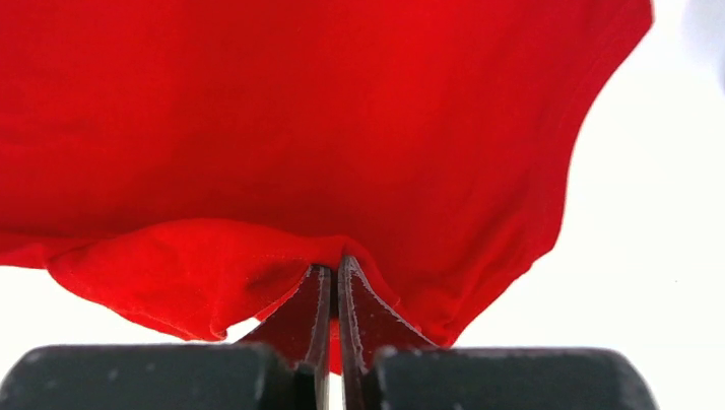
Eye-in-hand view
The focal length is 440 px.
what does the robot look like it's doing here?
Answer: it seems to be gripping the edge of a piece of red fabric, maybe to fold or move it.
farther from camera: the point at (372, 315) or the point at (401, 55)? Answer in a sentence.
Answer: I'd go with the point at (401, 55).
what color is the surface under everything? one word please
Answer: white
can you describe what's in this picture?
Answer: a gripper with two dark jaws is at the edge of a large piece of red fabric lying on a plain white surface.
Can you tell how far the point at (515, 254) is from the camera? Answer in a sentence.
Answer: The camera is 26.9 centimeters from the point at (515, 254).
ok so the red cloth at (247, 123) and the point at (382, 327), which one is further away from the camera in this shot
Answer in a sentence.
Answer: The red cloth at (247, 123) is further.
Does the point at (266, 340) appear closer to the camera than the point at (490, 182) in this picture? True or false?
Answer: true
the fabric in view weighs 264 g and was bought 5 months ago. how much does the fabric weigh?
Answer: 264 g
